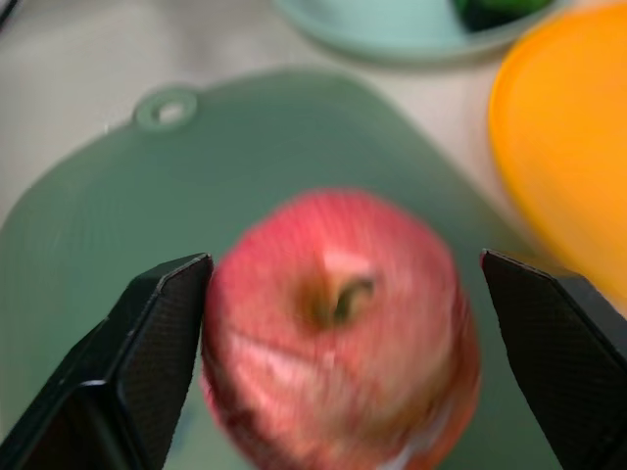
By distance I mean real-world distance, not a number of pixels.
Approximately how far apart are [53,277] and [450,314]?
0.18 metres

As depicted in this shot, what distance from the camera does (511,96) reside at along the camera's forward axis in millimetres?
202

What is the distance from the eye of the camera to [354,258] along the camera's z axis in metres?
0.09

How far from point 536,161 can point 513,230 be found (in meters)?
0.04

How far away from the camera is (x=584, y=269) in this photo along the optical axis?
153 millimetres

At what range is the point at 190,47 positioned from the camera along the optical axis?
0.26 metres

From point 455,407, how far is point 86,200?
19.6 cm

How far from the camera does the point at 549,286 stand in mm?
72

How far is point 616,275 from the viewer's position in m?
0.15

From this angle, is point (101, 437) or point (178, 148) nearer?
point (101, 437)

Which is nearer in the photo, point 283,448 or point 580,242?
point 283,448

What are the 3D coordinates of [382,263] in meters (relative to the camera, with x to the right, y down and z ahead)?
(0.017, 0.007, 0.088)

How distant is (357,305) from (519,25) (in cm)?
22.1

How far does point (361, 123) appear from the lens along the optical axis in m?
0.21

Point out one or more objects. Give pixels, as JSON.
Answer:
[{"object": "dark green ball", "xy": [495, 11]}, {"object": "pale green cutting board", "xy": [146, 196]}, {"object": "beige table", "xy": [77, 59]}]

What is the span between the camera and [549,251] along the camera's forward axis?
16.1cm

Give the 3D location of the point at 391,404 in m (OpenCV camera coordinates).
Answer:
(0.016, 0.032, 0.073)

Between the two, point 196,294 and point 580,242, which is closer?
point 196,294
